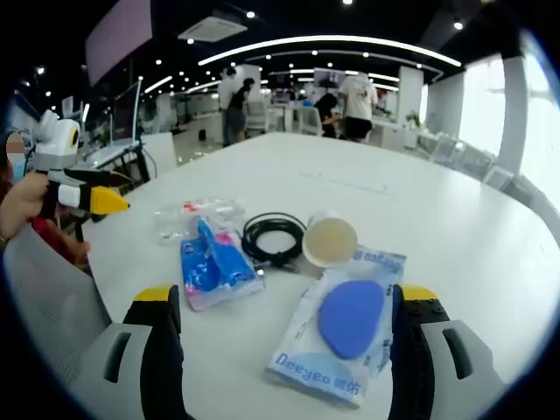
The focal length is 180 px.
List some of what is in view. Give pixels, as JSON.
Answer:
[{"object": "black cable coil", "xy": [273, 236]}]

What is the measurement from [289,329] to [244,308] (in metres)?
0.06

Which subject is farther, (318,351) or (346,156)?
(346,156)

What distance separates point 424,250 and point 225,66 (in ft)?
20.40

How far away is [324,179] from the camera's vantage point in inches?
19.87

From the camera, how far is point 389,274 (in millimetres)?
214

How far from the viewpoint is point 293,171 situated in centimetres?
55.3

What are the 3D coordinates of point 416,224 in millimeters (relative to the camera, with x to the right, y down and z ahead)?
(284, 39, 326)

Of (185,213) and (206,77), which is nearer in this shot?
(185,213)

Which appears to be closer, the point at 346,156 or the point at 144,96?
the point at 346,156

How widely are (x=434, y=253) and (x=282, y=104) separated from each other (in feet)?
11.49

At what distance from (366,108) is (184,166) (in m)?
2.44

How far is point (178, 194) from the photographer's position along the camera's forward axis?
0.43 metres

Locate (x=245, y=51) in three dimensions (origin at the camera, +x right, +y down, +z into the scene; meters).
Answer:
(-1.090, -4.360, 3.764)

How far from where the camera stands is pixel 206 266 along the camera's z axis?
0.23 metres

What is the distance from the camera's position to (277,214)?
0.36 m

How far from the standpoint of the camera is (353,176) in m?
0.53

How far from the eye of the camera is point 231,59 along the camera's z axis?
411.9 centimetres
